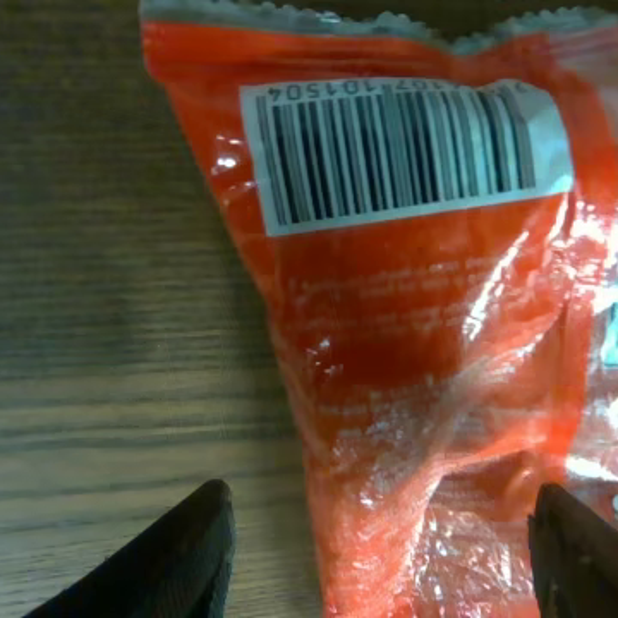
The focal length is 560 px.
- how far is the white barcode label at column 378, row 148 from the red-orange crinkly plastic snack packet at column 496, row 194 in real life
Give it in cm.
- 1.8 centimetres.
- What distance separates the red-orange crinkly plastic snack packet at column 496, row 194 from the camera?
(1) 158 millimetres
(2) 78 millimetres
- (2) 78 millimetres
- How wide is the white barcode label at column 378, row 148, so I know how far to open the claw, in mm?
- 19 millimetres.
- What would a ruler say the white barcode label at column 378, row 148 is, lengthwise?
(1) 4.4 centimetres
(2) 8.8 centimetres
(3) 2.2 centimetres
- (1) 4.4 centimetres
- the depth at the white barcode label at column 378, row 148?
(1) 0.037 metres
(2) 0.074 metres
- (2) 0.074 metres
